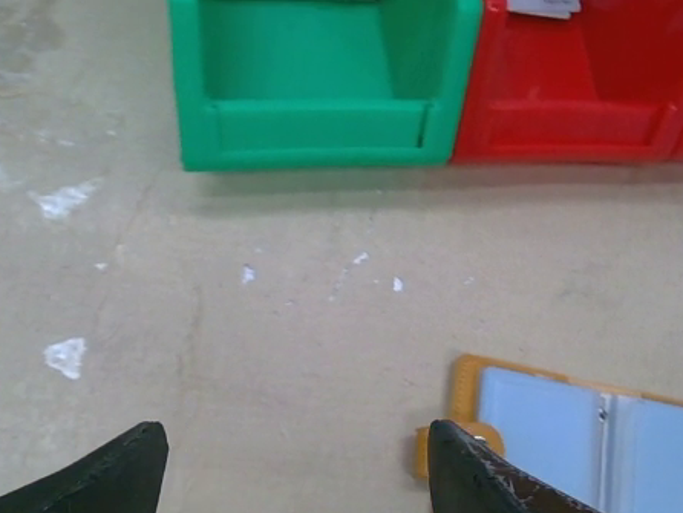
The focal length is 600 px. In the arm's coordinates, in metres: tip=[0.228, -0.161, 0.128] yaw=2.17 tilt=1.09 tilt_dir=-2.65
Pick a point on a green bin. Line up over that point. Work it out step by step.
Green bin: at (291, 81)
Spot straight below the gripper: (251, 458)
Error right in the picture: about 0.012 m
Error up in the picture: about 0.183 m
Picture right, in the arm's axes = (cos(yaw), sin(yaw)) = (cos(2.17), sin(2.17)) = (-0.564, 0.826)
Picture up, in the arm's axes = (-sin(yaw), cos(yaw)) = (-0.826, -0.564)
Move = error right * picture right + error up * picture up = 0.012 * (-0.564, 0.826) + 0.183 * (-0.826, -0.564) = (-0.158, -0.093) m
New position = tip + move = (0.228, -0.161) + (-0.158, -0.093) = (0.070, -0.254) m
Distance to move = sqrt((-0.158)^2 + (-0.093)^2) = 0.183 m
Lined up to begin with (within 0.02 m)? 0.183 >= 0.02, so no
